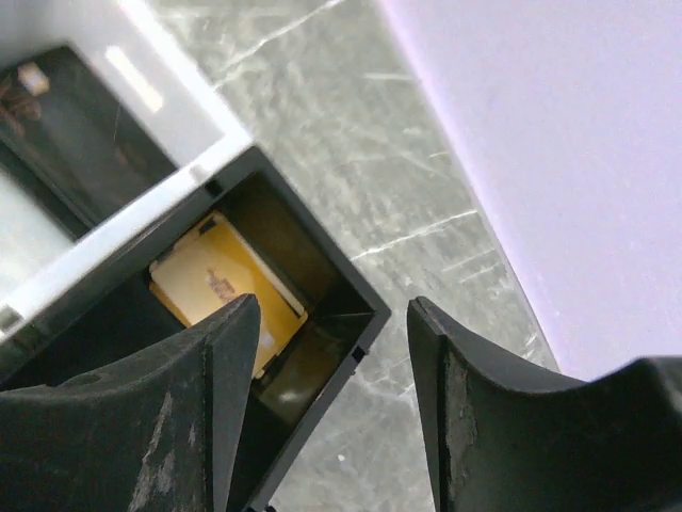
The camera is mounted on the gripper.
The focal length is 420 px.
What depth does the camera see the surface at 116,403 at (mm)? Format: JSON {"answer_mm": 62}
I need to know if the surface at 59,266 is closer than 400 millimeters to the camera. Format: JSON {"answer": true}
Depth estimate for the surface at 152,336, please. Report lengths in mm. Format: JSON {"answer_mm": 232}
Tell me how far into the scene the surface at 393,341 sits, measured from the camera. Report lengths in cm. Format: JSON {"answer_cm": 34.3}
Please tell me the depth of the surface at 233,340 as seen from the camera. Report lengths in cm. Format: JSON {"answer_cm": 12.2}
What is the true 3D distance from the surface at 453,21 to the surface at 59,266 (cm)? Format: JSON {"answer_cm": 37.0}
